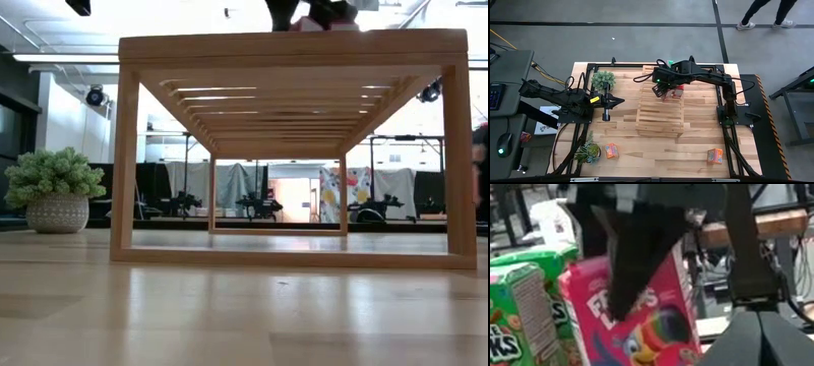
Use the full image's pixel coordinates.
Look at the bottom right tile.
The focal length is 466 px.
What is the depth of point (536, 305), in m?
0.350
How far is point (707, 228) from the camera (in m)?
1.691
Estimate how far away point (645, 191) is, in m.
0.241
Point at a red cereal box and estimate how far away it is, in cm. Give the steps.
Location: (638, 336)
Edge pixels: (581, 349), (692, 314)
Size in pixels = sqrt((692 - 581)**2 + (349 - 314)**2) = 116 px
Actual size ~ 8.0 cm
Depth = focal length * actual size / size in pixels = 466 * 8.0 / 116 = 32.1 cm
